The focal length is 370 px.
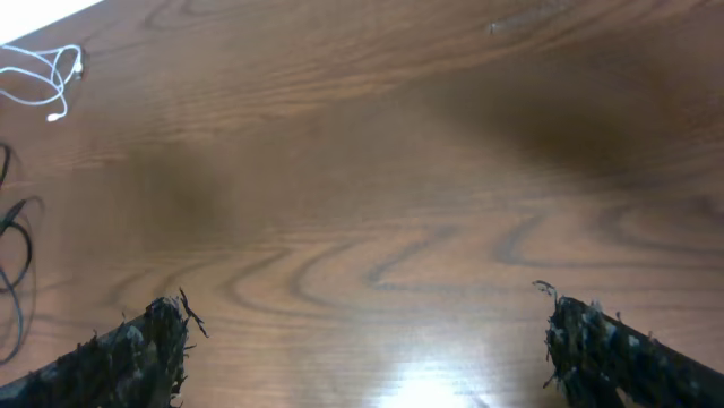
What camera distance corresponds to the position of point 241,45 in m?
0.55

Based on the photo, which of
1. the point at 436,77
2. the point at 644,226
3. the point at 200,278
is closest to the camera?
the point at 644,226

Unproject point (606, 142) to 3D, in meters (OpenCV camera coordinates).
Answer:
(0.242, -0.059, 0.355)

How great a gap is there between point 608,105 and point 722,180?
0.11m

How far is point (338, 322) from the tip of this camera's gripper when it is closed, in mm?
328

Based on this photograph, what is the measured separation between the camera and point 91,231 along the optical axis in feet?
1.88

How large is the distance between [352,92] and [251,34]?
20.5cm

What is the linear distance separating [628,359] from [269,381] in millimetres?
421

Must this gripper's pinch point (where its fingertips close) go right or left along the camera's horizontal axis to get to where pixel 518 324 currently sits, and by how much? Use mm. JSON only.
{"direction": "right", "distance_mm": 152}

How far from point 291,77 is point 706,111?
1.485 ft

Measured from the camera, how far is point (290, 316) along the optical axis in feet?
1.41

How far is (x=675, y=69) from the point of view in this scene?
34.7 centimetres

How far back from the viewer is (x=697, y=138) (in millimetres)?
330

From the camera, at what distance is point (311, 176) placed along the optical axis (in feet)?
1.50

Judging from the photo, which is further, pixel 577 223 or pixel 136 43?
pixel 136 43

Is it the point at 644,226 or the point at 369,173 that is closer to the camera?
the point at 644,226

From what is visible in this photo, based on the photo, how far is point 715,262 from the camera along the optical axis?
307mm

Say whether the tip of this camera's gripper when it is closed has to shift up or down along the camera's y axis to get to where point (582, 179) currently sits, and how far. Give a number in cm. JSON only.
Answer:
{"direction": "up", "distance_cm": 5.7}

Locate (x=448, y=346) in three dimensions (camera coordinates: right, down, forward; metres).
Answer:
(0.090, 0.143, 0.364)

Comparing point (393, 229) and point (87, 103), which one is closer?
point (393, 229)

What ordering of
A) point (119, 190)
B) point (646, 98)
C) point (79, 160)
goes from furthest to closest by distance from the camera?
point (79, 160)
point (119, 190)
point (646, 98)

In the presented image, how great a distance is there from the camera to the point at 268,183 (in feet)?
1.57

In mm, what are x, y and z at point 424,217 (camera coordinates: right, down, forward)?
(72, 16, 400)

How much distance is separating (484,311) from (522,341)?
42 mm

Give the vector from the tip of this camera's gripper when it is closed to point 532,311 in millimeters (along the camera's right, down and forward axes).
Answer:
(164, 68, 250)

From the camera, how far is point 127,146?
0.59m

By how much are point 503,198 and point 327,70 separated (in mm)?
278
